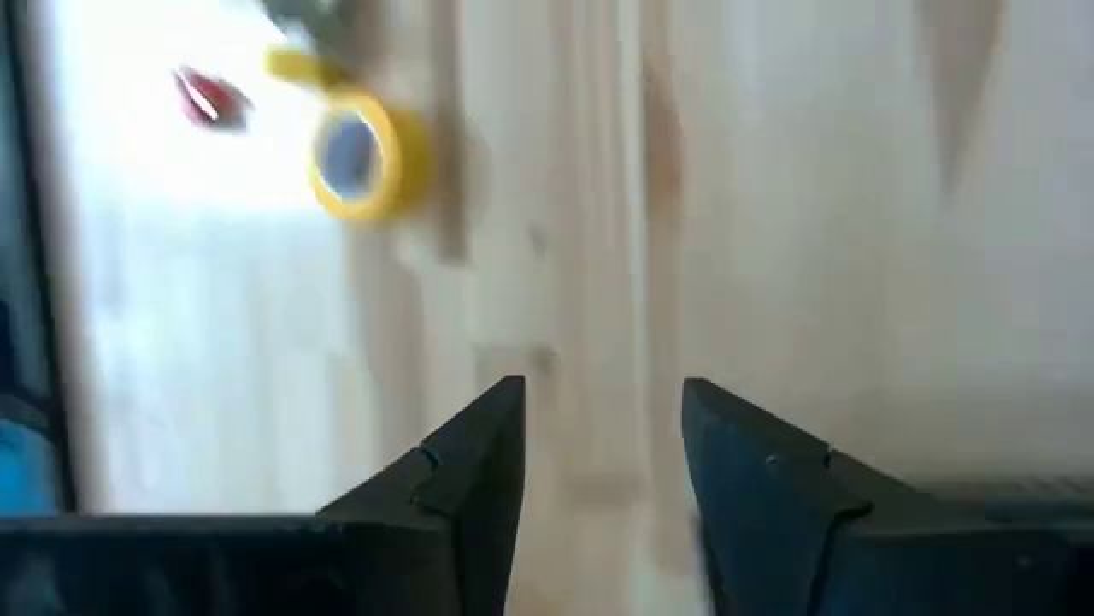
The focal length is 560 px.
the yellow tape roll near x=370, y=153 range from camera (cm): 27
the yellow tape roll near x=370, y=153 width, estimated (cm): 6
